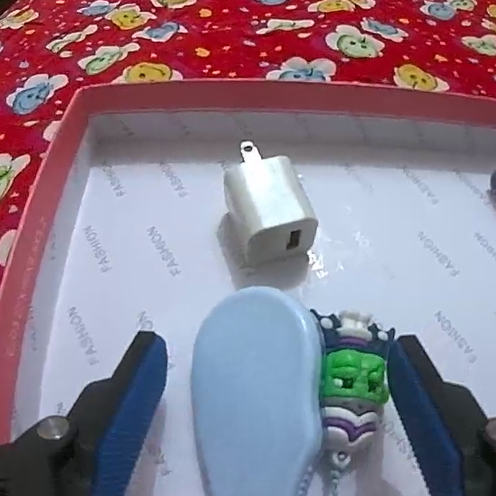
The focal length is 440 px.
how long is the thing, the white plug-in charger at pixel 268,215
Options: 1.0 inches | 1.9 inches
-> 1.9 inches
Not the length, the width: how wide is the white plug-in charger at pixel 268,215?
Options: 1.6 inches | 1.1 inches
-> 1.1 inches
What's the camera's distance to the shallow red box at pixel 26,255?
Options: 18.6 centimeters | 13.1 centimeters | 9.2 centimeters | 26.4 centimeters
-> 13.1 centimeters
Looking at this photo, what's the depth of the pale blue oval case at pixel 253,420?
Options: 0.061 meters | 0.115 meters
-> 0.115 meters
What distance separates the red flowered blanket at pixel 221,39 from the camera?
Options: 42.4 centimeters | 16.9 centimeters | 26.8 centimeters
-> 26.8 centimeters
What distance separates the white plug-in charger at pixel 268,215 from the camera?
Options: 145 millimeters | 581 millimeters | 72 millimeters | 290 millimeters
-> 145 millimeters
